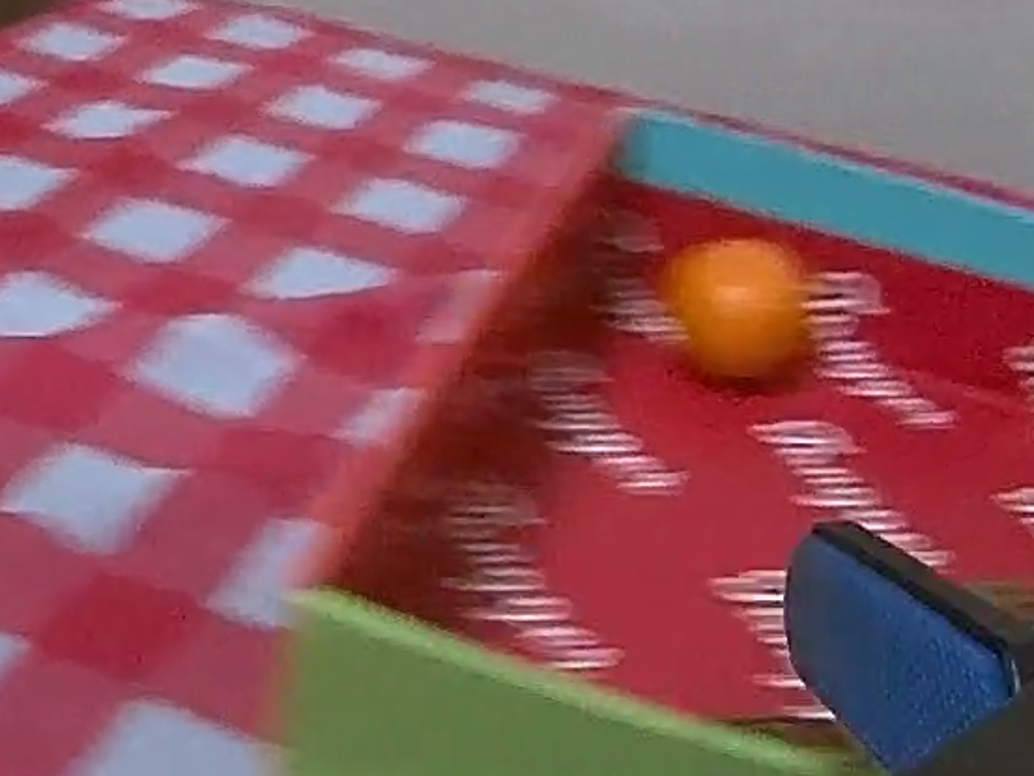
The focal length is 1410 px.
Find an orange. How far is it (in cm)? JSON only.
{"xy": [733, 300], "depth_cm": 35.1}
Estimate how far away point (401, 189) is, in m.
0.46
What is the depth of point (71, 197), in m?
0.43
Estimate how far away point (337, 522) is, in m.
0.20
